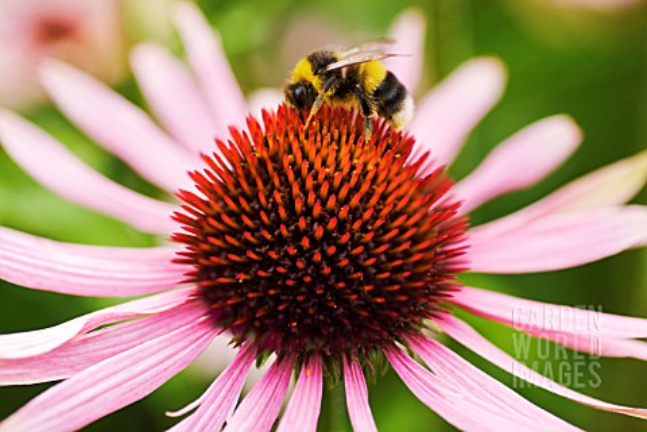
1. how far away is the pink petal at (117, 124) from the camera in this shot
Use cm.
Around 19.6 centimeters.
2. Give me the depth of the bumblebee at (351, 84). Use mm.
About 178 millimeters.
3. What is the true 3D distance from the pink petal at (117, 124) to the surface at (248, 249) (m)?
That's roughly 0.039 meters.
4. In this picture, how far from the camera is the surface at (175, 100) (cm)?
Its depth is about 20.4 centimeters.
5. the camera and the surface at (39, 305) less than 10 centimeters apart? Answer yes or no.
No.
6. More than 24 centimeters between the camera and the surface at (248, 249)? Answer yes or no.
No.
